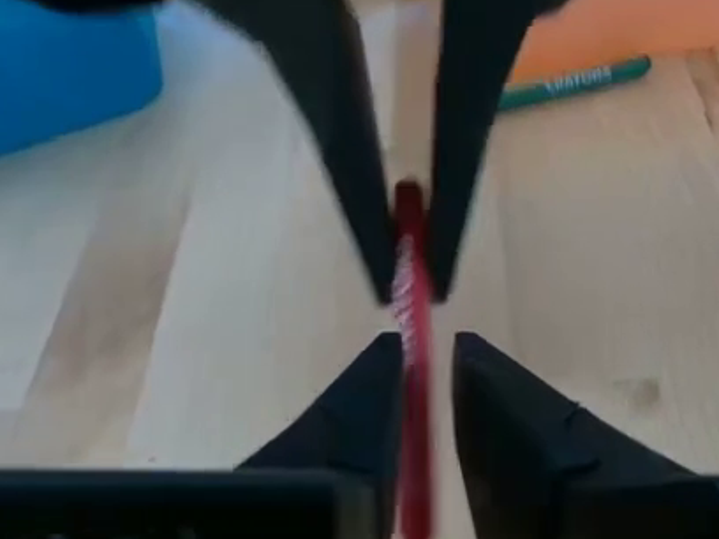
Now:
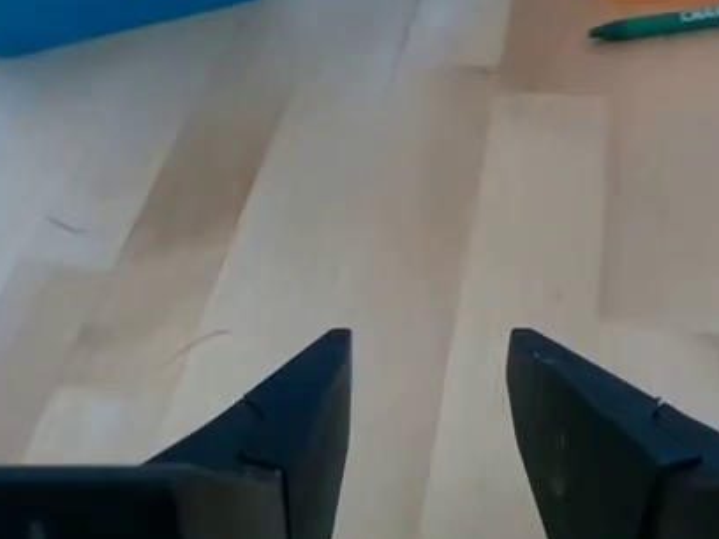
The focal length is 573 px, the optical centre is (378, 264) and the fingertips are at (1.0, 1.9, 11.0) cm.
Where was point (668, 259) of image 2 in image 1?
[572, 315]
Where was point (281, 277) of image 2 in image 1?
[202, 388]
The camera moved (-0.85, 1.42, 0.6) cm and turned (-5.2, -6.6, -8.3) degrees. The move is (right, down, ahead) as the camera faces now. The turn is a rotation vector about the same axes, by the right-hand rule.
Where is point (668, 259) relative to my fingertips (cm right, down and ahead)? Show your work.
Match in image 1: (572, 315)
Lens distortion: small
With the camera's turn undone = (572, 315) rotated by (5.2, 6.6, 8.3) degrees = (641, 298)
Disparity in y = 298 - 259 = 39 px
Pixels from centre = 298 - 264 = 34 px
Depth = (focal length * move down - pixels from centre * move ahead) / disparity = (573 * 1.42 - 34 * 0.6) / 39 = (813.66 - 20.4) / 39 = 793.26 / 39 = 20.3 cm
Right of the camera = (x - centre x) * depth / focal length = (668 - 378) * 20.3 / 573 = 10.3 cm
Down from the camera = (y - centre y) * depth / focal length = (259 - 264) * 20.3 / 573 = -0.2 cm
From the fingertips = (right, down, depth) - fingertips = (10.3, -0.2, 20.3) - (1.0, 1.9, 11.0) = (9.3, -2.1, 9.3) cm
Between the fingers? no
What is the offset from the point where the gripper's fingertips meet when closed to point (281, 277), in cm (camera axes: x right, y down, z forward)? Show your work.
Match in image 1: (202, 388)
Lens distortion: small
With the camera's turn undone = (202, 388) rotated by (5.2, 6.6, 8.3) degrees = (262, 311)
Disparity in y = 311 - 277 = 34 px
Pixels from centre = 311 - 264 = 47 px
Depth = (focal length * move down - pixels from centre * move ahead) / disparity = (573 * 1.42 - 47 * 0.6) / 34 = (813.66 - 28.2) / 34 = 785.46 / 34 = 23.1 cm
Right of the camera = (x - centre x) * depth / focal length = (281 - 378) * 23.1 / 573 = -3.9 cm
Down from the camera = (y - centre y) * depth / focal length = (277 - 264) * 23.1 / 573 = 0.5 cm
From the fingertips = (right, down, depth) - fingertips = (-3.9, 0.5, 23.1) - (1.0, 1.9, 11.0) = (-4.9, -1.4, 12.1) cm
Between the fingers? no
